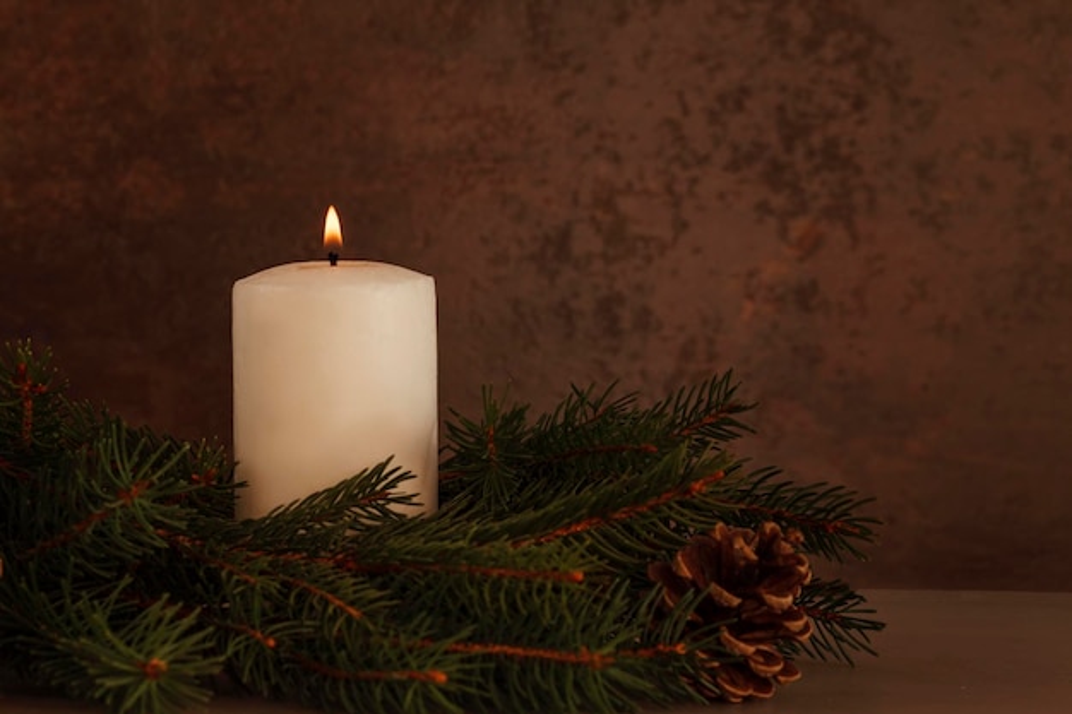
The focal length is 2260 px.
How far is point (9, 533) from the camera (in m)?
0.761
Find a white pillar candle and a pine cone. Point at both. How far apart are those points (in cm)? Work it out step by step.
White pillar candle: pixel (334, 377), depth ≈ 77.7 cm
Pine cone: pixel (742, 605), depth ≈ 75.5 cm
Gap across the image ≈ 15.7 cm
Depth gap = 77.7 − 75.5 = 2.2 cm
Straight-line distance = √(gap across the image² + depth gap²) = √(15.7² + 2.2²) = 15.9 cm
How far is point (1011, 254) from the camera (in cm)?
107.8
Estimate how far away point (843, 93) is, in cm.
108.5
